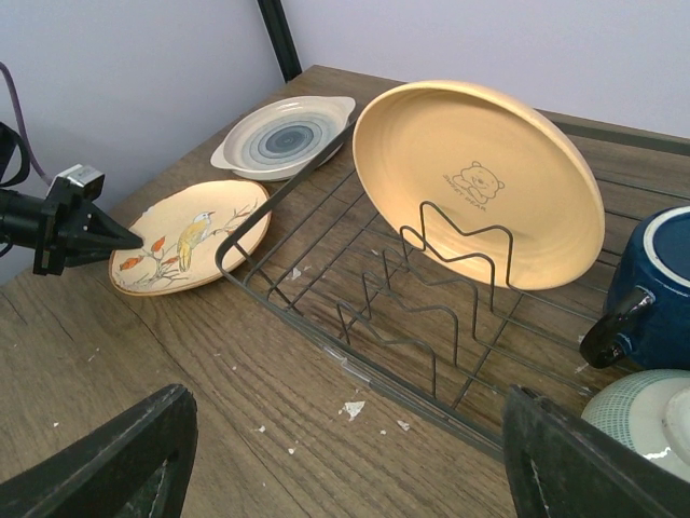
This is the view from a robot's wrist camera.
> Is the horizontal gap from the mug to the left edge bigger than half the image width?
Yes.
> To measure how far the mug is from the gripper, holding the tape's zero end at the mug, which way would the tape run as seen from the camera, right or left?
Left.
